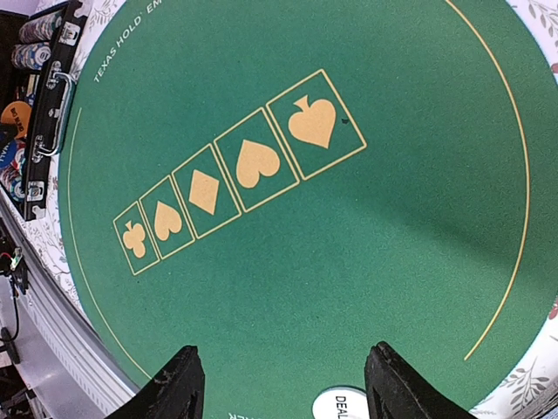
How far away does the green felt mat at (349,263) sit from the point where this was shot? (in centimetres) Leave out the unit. 16.8
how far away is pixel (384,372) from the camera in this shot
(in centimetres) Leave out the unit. 7.7
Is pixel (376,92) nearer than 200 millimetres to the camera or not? Yes.
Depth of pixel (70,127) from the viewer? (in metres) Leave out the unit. 0.281
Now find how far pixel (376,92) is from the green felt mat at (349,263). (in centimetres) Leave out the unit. 10.0
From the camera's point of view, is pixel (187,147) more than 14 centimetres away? Yes.
